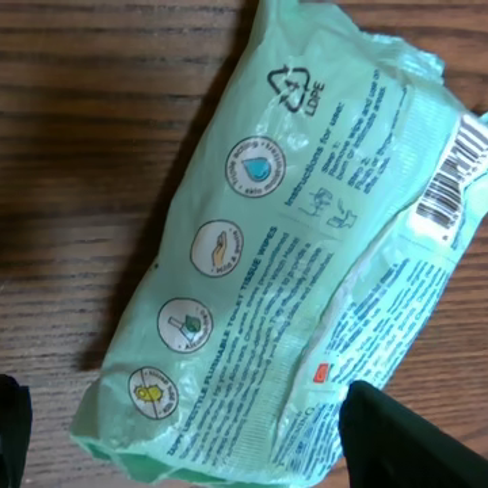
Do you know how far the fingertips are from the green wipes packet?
40mm
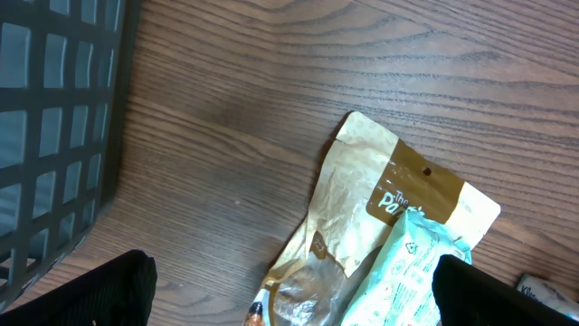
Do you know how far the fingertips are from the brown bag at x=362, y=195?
134mm
